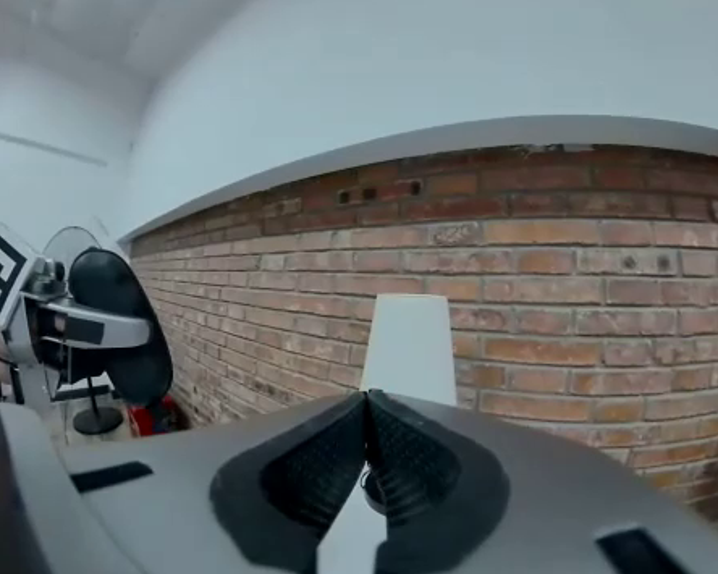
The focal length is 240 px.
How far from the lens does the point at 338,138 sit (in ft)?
1.505

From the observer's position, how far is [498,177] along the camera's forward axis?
1.415 feet

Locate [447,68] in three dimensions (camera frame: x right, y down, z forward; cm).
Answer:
(16.3, -41.0, 34.3)

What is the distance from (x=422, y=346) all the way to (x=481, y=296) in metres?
0.205

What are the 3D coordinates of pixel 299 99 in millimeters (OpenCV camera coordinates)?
(-157, -479, 520)

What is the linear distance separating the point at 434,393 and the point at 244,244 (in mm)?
768

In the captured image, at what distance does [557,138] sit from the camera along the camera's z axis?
32.2 centimetres

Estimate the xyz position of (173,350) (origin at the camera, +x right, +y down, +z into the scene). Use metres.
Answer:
(-0.984, 0.347, 1.124)

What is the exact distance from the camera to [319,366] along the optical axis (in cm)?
64.3

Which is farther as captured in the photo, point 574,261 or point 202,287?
point 202,287

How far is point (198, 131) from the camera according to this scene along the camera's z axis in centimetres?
81.3

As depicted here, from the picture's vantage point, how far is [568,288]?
1.217 ft

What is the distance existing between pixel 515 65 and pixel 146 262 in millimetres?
2134

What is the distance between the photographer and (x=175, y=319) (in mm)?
1110

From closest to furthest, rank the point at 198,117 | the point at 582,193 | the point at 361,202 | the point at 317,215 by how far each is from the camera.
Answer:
the point at 582,193
the point at 361,202
the point at 317,215
the point at 198,117

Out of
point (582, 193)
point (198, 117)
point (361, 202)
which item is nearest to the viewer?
point (582, 193)

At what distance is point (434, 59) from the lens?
1.159ft

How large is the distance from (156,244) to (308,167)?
1426mm

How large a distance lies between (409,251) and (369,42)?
20.41 inches

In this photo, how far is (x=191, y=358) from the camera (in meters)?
1.011

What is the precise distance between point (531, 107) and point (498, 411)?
1.846ft

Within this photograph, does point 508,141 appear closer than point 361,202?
Yes

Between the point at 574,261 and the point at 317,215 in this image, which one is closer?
the point at 574,261
